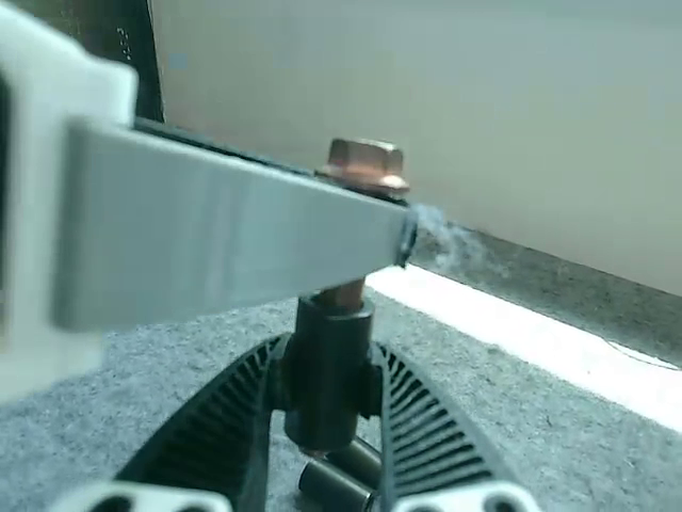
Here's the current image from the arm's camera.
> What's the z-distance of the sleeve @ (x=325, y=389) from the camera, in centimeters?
11.6 cm
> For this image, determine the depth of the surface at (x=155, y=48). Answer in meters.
0.718 m
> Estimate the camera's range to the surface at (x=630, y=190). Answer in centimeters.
41.3 cm
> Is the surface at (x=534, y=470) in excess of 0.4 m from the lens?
Nope
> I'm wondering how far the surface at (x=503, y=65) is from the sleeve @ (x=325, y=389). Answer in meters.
0.407 m
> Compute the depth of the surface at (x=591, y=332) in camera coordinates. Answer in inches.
14.4 in
